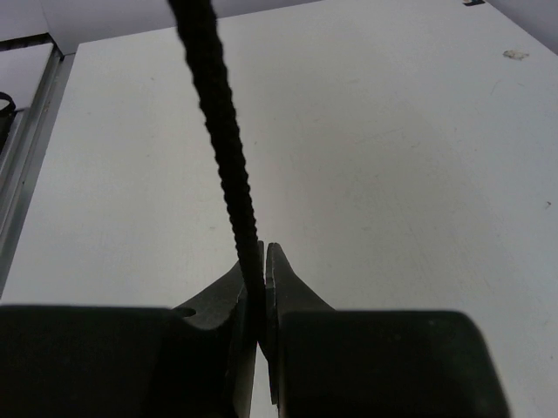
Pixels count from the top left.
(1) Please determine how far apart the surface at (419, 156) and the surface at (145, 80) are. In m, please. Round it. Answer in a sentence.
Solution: The real-world distance between the surface at (419, 156) and the surface at (145, 80) is approximately 0.41m.
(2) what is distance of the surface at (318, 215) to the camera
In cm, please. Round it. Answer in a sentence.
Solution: In this image, the depth of the surface at (318, 215) is roughly 34cm.
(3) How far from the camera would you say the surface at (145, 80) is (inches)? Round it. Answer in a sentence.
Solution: The surface at (145, 80) has a depth from the camera of 20in.
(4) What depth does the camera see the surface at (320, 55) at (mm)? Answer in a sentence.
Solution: Measured from the camera, the surface at (320, 55) is 510mm away.
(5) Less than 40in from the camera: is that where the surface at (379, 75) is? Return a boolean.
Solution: true
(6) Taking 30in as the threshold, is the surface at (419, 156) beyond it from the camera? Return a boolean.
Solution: false
